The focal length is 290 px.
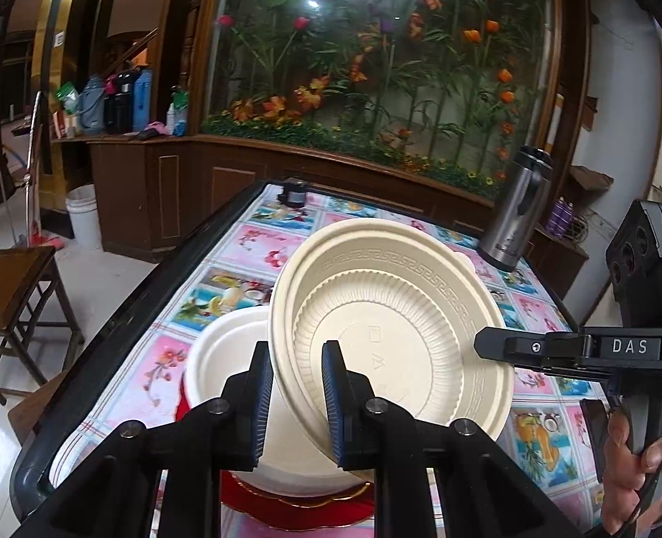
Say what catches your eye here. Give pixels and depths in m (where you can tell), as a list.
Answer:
- table [234,246]: 0.472 m
- white bowl [226,362]: 0.189 m
- red plate [311,509]: 0.154 m
- beige ribbed bowl [387,342]: 0.178 m
- steel thermos [516,213]: 0.599 m
- wooden chair [0,285]

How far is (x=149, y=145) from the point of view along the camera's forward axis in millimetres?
1170

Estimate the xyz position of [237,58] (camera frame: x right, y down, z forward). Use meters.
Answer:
(-0.430, -1.059, 1.144)

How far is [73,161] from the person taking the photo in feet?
4.24

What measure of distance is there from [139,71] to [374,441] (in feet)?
6.25

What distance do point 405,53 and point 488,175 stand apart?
30.49 inches

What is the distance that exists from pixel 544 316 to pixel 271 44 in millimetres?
1514

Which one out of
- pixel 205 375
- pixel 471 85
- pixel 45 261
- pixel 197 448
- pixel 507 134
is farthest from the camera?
pixel 507 134

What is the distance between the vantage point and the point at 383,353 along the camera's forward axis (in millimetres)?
172

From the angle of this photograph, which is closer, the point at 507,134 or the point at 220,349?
the point at 220,349

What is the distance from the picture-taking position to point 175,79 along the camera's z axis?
1.19 meters

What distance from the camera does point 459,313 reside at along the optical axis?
0.593 ft

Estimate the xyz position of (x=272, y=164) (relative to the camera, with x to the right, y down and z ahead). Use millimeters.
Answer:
(-275, -511, 1358)

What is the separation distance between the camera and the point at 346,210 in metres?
0.71

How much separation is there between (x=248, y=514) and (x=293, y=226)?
509mm

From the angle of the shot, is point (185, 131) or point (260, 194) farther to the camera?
point (185, 131)

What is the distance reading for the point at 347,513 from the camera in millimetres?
157

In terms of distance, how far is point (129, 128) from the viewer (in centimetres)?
121.1
